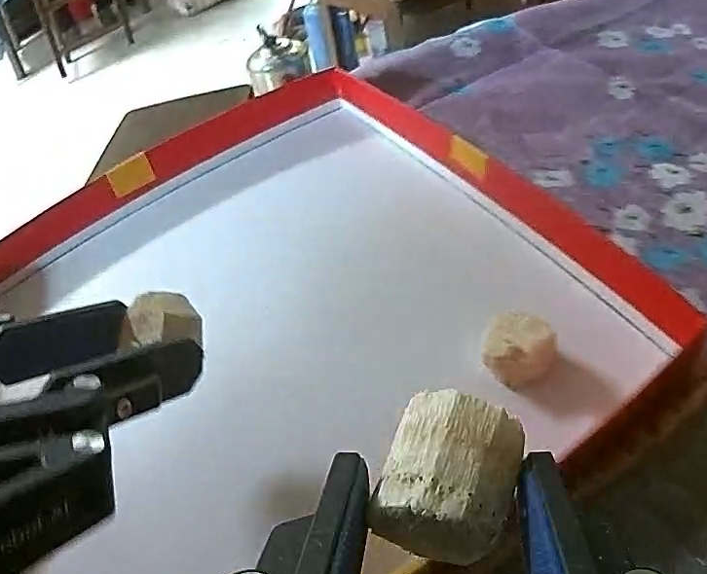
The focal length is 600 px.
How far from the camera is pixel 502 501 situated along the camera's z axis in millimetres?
105

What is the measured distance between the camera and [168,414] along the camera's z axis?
222 millimetres

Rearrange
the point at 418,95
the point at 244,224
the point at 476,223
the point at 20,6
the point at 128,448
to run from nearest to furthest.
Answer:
the point at 128,448 < the point at 476,223 < the point at 244,224 < the point at 418,95 < the point at 20,6

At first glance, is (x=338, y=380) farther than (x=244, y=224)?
No

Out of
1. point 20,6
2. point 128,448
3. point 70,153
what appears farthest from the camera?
point 20,6

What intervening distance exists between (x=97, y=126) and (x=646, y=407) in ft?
7.670

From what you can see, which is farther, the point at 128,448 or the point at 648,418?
the point at 128,448

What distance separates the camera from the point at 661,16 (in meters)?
0.398

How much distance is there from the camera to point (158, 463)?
208 millimetres

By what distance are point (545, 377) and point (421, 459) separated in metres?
0.110

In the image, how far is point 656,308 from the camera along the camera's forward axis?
197mm

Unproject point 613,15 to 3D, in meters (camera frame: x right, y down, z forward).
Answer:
(0.194, -0.215, 0.400)

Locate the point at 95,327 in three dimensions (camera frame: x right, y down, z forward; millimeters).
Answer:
(-84, 12, 182)

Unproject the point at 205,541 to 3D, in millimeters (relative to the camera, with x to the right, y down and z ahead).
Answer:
(-51, 84, 184)

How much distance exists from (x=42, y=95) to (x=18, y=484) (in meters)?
3.048

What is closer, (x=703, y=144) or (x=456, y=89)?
(x=703, y=144)

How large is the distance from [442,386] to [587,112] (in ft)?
0.672

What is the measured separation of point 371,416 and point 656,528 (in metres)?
0.103

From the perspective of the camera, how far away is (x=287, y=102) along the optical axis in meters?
0.341

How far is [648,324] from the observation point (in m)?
0.204

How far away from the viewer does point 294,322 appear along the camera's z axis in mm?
242

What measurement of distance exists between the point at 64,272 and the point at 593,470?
0.272m

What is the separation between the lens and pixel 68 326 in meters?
0.174
